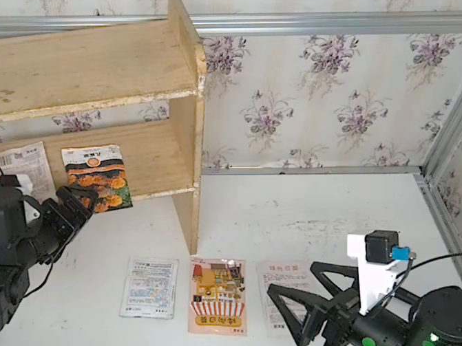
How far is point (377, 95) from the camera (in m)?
1.128
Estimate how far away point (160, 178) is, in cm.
93.4
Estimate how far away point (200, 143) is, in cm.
83.4
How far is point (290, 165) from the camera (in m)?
1.270
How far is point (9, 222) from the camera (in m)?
0.656
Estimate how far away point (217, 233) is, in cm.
112.0
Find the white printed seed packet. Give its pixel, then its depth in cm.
(151, 283), 102.7 cm
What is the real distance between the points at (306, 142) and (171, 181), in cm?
45.8
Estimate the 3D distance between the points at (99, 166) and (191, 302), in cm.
32.1
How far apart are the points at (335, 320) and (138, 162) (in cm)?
52.3
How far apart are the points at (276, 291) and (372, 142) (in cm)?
77.0
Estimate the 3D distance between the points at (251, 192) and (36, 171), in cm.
51.8
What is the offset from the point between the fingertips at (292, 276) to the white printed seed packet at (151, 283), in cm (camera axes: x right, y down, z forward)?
-19.9, 5.7, 38.1
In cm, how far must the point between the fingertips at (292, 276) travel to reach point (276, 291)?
5.3
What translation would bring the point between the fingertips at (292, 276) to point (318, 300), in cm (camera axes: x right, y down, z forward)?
0.5, 1.5, -9.6
